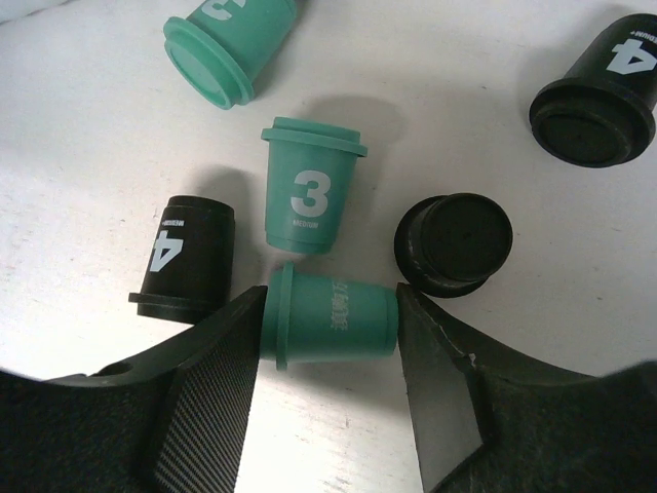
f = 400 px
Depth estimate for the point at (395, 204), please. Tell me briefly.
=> Its depth is about 15.4cm.
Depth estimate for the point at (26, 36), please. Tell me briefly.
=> Its depth is about 17.1cm.
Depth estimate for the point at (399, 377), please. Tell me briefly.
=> Its depth is about 15.3cm.
